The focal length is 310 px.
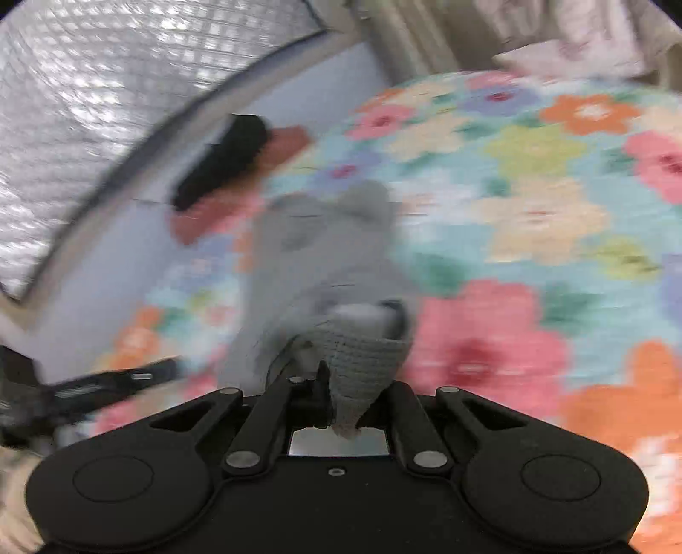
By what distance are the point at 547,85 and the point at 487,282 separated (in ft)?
1.728

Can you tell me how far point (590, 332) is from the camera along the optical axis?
0.182 meters

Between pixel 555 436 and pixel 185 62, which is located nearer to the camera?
pixel 555 436

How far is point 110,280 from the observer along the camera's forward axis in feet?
2.853

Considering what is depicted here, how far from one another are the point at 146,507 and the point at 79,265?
43.49 inches

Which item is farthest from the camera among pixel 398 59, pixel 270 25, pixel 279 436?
pixel 398 59

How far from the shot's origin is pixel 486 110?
0.456 m

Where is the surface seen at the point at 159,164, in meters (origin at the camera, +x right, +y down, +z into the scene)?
(-0.550, -0.409, 0.828)

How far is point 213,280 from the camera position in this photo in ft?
1.754

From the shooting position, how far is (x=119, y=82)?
61.7 centimetres

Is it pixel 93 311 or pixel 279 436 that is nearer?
pixel 279 436

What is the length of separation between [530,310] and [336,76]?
1.175 m

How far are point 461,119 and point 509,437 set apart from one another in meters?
0.572

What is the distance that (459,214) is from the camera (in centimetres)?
33.6

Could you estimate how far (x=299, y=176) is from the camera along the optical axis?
0.625 meters

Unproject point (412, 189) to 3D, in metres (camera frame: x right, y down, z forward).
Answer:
(0.106, -0.144, 0.410)

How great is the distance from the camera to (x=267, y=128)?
76.8cm

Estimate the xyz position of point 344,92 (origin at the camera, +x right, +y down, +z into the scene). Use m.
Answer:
(0.038, -0.792, 1.060)

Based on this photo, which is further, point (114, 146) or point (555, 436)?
point (114, 146)

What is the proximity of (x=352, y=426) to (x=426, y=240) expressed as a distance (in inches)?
10.89

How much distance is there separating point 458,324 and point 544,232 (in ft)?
0.441

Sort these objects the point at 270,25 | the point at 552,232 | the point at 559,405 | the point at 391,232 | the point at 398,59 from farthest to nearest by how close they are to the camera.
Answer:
the point at 398,59 > the point at 270,25 > the point at 391,232 > the point at 552,232 > the point at 559,405

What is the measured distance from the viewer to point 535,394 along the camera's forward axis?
18.3cm
